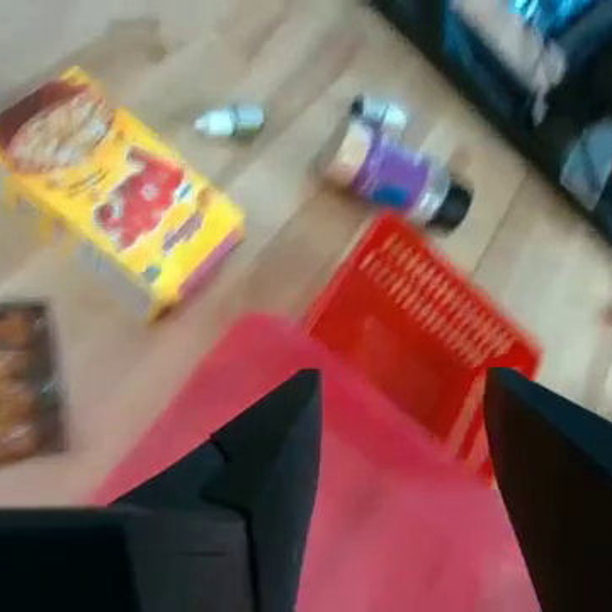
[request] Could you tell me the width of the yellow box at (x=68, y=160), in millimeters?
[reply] 76
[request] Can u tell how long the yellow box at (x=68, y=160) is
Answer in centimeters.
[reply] 12.3
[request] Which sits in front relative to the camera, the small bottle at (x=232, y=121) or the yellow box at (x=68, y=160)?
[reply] yellow box
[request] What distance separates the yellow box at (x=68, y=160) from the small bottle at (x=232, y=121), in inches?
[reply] 4.7
